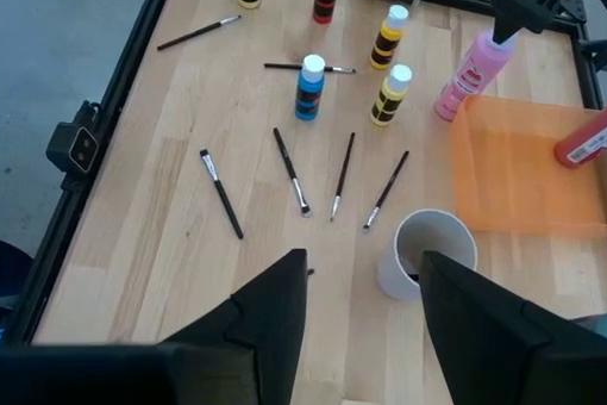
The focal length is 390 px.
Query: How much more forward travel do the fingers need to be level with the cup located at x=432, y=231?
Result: 0.287 m
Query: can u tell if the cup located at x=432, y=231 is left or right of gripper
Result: right
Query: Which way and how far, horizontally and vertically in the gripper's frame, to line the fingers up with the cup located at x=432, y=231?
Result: right 0.099 m, down 0.123 m
